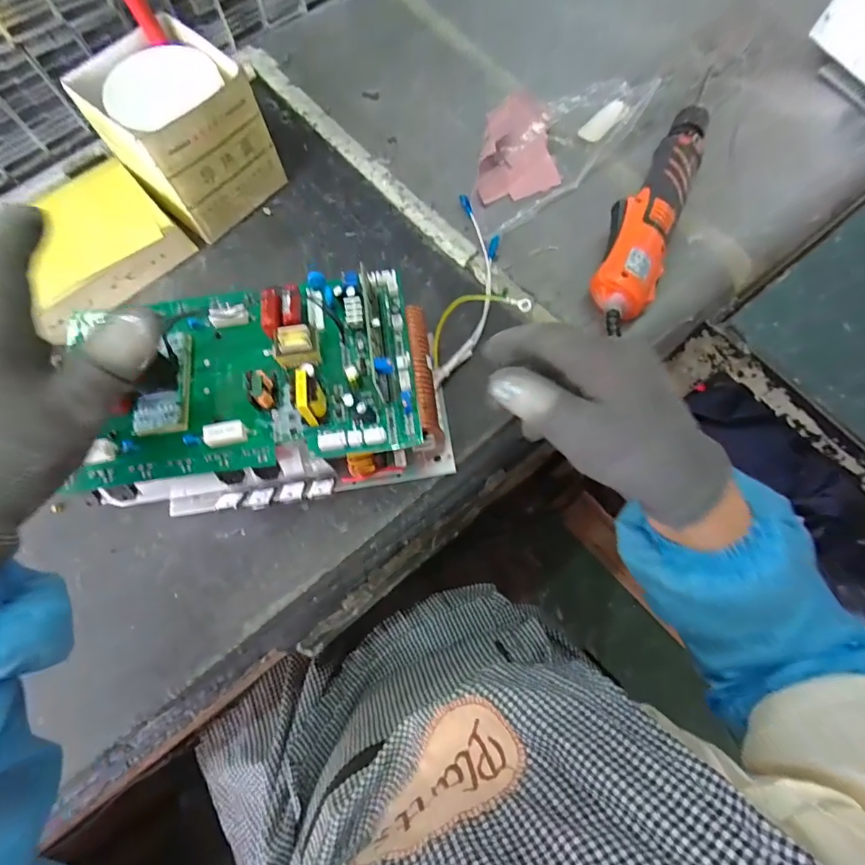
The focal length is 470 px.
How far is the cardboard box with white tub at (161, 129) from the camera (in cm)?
42.8
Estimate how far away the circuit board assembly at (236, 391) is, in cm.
33.5
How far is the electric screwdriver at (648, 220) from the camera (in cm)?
42.7
